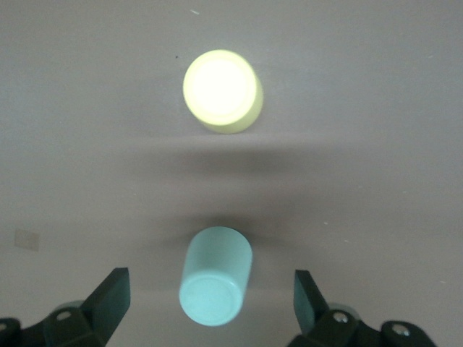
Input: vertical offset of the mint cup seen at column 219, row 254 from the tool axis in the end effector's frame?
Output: Down: 2.9 centimetres
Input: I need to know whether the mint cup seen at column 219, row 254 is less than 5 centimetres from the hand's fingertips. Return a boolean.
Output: False
